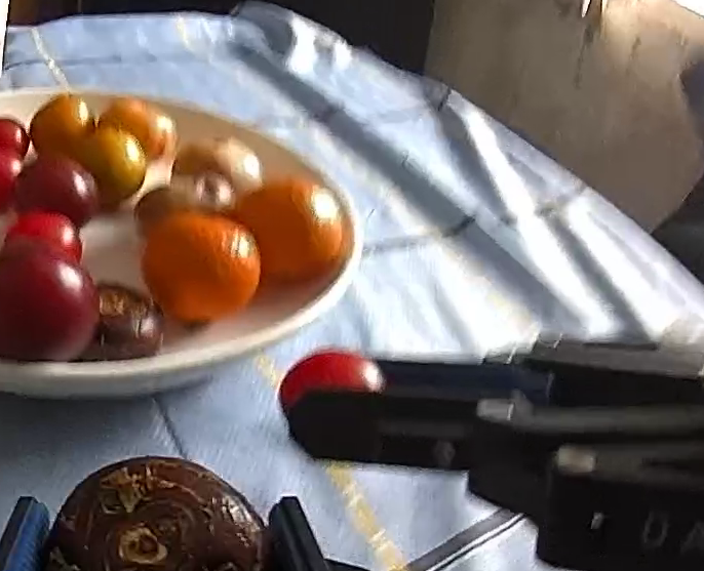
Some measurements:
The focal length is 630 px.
farther item, the point at x=303, y=379 vs the point at x=338, y=533: point at x=338, y=533
closest to lens, the point at x=416, y=420 or the point at x=351, y=176: point at x=416, y=420
camera depth of the point at x=470, y=99 (centimeters): 175.8
camera-to-point at x=137, y=368 distance (centimeters): 17.9
distance camera to the point at x=426, y=237 (centimeters): 38.8
